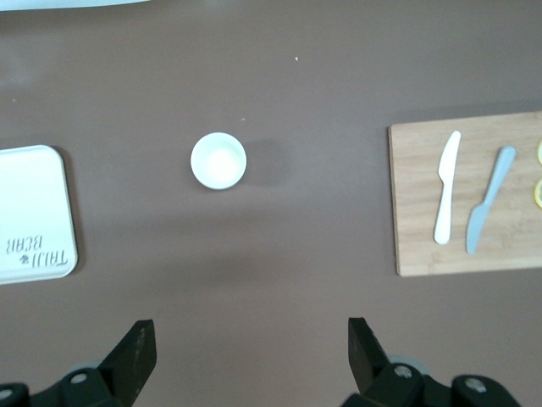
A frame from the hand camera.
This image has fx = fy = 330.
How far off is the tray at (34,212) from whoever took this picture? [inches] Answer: approximately 21 in
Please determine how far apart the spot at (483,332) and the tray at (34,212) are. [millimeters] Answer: approximately 769 mm
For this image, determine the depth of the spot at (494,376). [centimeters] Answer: approximately 53 cm
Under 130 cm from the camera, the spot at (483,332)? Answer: yes
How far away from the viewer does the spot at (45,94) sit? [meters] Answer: approximately 0.54 m
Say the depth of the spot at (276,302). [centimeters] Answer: approximately 54 cm
